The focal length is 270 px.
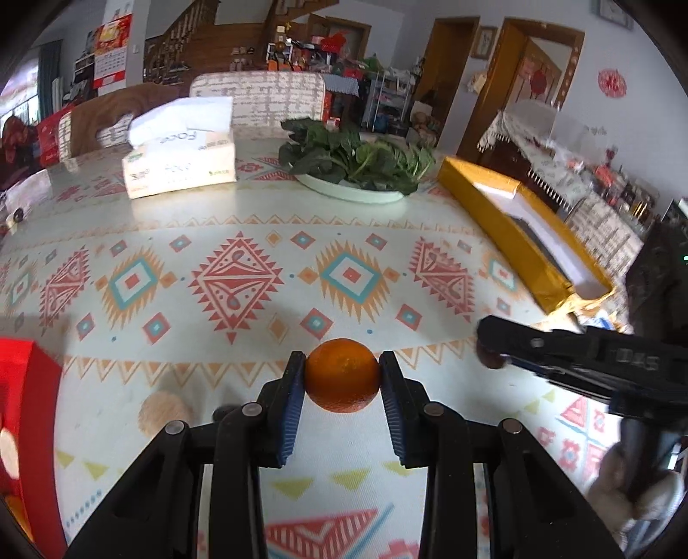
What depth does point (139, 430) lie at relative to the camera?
99 millimetres

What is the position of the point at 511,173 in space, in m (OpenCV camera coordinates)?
(1.014, -0.699, 1.246)

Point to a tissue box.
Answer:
(181, 164)

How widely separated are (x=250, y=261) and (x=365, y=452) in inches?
6.30

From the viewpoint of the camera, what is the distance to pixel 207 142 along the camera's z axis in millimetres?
232

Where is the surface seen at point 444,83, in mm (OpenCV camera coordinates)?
(1269, -2586, 2384)

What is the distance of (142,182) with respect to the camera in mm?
215

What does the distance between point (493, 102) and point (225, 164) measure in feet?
9.249

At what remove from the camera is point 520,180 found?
1.189 meters

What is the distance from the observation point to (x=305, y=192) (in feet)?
0.942

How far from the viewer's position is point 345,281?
20.7 centimetres

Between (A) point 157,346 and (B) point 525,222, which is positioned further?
(B) point 525,222

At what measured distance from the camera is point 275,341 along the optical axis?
0.160m

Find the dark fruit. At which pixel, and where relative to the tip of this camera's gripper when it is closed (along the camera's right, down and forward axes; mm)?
(492, 360), offset (88, 7, 3)

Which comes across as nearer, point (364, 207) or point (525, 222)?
point (364, 207)

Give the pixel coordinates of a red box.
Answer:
[26, 430]

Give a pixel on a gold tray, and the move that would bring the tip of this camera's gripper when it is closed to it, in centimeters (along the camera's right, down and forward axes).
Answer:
(516, 228), offset (20.8, -10.8, 13.2)

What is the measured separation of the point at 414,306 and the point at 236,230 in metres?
0.169

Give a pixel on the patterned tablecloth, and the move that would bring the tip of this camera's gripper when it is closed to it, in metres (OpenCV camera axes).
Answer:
(241, 224), offset (-0.095, -0.096, 0.099)

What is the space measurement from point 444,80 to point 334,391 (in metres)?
3.724

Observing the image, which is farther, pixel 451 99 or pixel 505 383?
pixel 451 99

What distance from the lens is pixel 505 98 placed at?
5.757ft
